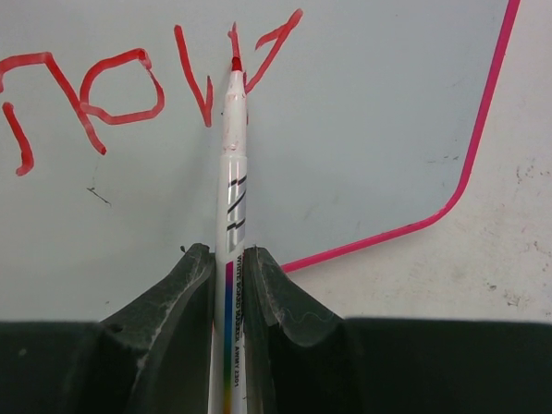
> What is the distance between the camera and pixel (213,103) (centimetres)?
~14.3 cm
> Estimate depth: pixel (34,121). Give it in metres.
~0.121 m
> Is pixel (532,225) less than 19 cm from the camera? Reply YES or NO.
NO
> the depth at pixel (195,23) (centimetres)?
~12.6 cm
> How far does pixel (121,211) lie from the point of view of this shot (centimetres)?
~15.1 cm
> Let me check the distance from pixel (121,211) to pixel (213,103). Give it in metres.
~0.054 m
